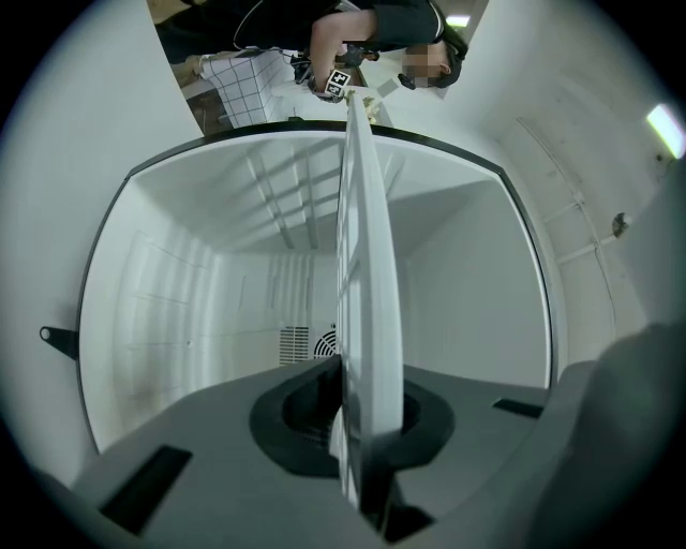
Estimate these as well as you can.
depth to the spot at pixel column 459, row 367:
16 cm.
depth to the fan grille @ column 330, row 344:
25 cm.
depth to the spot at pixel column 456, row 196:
15 cm.
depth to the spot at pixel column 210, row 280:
25 cm.
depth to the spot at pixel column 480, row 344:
14 cm.
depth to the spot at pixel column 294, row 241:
25 cm.
